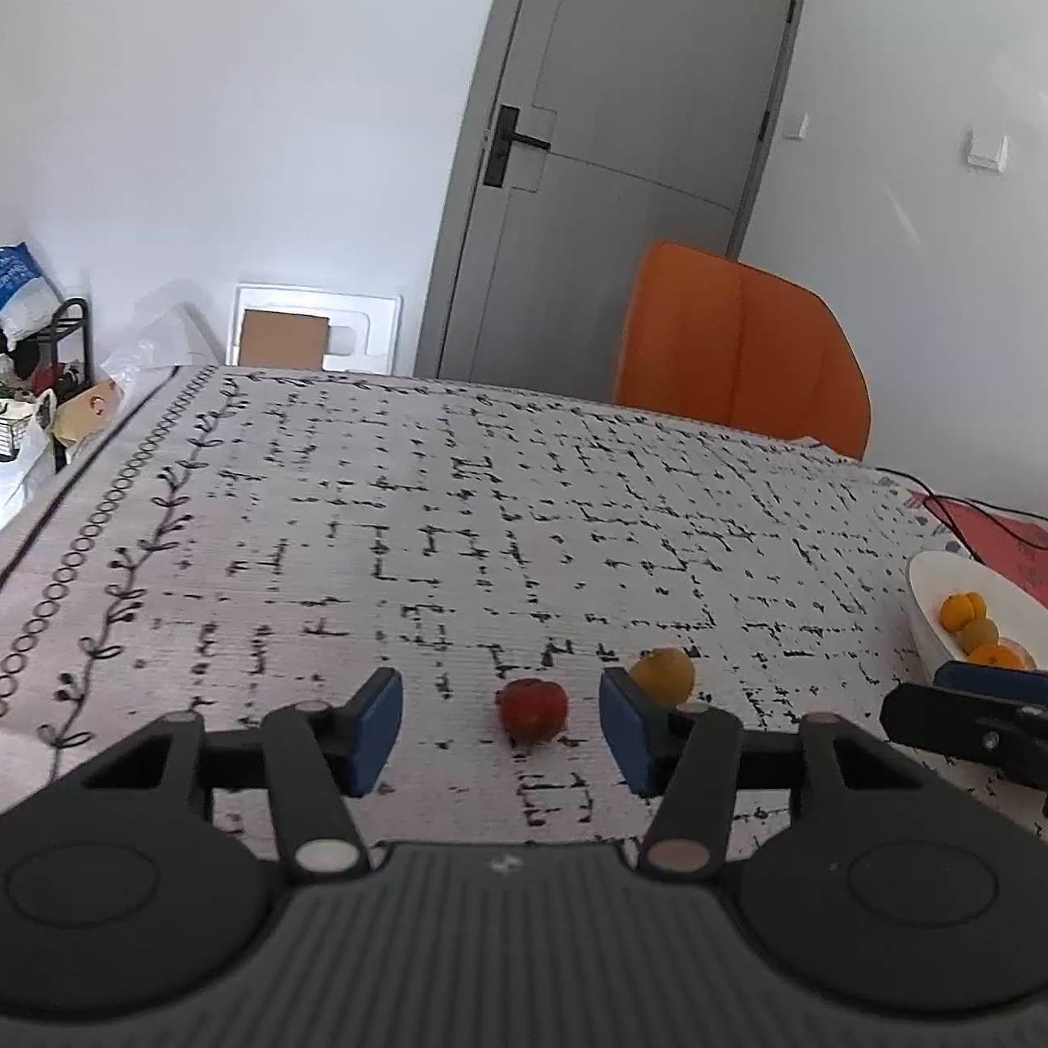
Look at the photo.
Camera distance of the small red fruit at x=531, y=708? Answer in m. 0.194
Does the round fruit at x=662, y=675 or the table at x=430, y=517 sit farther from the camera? table
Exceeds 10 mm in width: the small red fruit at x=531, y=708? Yes.
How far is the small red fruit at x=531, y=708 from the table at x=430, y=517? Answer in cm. 13.5
